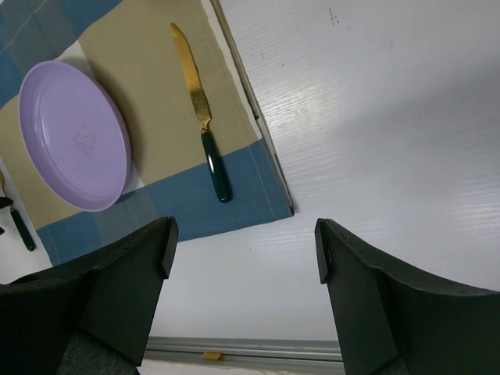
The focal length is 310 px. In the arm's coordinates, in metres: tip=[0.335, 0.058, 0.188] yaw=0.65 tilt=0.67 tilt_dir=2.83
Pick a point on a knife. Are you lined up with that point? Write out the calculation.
Knife: at (200, 103)
Spot straight below the gripper: (327, 151)
Gap right in the picture ~ -0.138 m
Gap up in the picture ~ 0.042 m
Picture right, in the arm's axes = (cos(yaw), sin(yaw)) = (cos(0.65), sin(0.65)) = (0.796, 0.605)
Picture up, in the arm's axes = (-sin(yaw), cos(yaw)) = (-0.605, 0.796)
Move = gap right * picture right + gap up * picture up = -0.138 * (0.796, 0.605) + 0.042 * (-0.605, 0.796) = (-0.135, -0.050) m
Goal = tip + move = (0.335, 0.058) + (-0.135, -0.050) = (0.200, 0.008) m
Distance to move = sqrt((-0.135)**2 + (-0.050)**2) = 0.144 m
Lined up (within 0.02 m)? 0.144 >= 0.02, so no
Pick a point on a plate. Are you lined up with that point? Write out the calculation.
Plate: at (73, 130)
Spot straight below the gripper: (327, 151)
Gap right in the picture ~ -0.348 m
Gap up in the picture ~ 0.000 m
Picture right, in the arm's axes = (cos(yaw), sin(yaw)) = (cos(0.65), sin(0.65)) = (0.796, 0.605)
Picture up, in the arm's axes = (-sin(yaw), cos(yaw)) = (-0.605, 0.796)
Move = gap right * picture right + gap up * picture up = -0.348 * (0.796, 0.605) + 0.000 * (-0.605, 0.796) = (-0.277, -0.211) m
Goal = tip + move = (0.335, 0.058) + (-0.277, -0.211) = (0.058, -0.153) m
Distance to move = sqrt((-0.277)**2 + (-0.211)**2) = 0.348 m
Lined up (within 0.02 m)? 0.348 >= 0.02, so no
